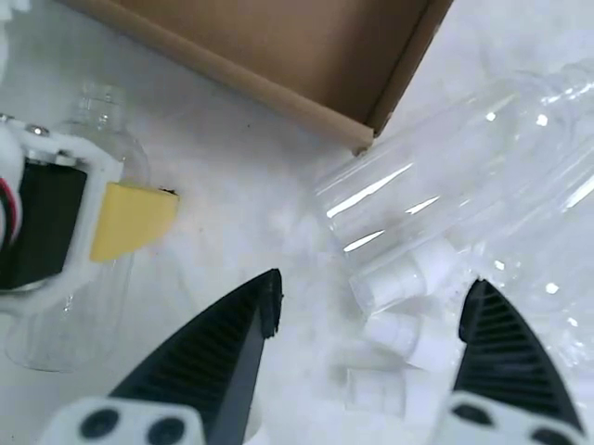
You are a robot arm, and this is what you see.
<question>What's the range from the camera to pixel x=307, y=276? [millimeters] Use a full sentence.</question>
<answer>The camera sees pixel x=307, y=276 at a depth of 189 millimeters.</answer>
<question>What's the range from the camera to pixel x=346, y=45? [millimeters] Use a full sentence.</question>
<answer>The camera sees pixel x=346, y=45 at a depth of 174 millimeters.</answer>
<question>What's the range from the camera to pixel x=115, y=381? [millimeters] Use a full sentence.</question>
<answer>The camera sees pixel x=115, y=381 at a depth of 199 millimeters.</answer>
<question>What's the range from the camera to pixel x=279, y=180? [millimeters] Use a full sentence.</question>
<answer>The camera sees pixel x=279, y=180 at a depth of 184 millimeters.</answer>
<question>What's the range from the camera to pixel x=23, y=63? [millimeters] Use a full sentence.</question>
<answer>The camera sees pixel x=23, y=63 at a depth of 182 millimeters.</answer>
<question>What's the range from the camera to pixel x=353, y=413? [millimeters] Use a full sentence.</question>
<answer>The camera sees pixel x=353, y=413 at a depth of 196 millimeters.</answer>
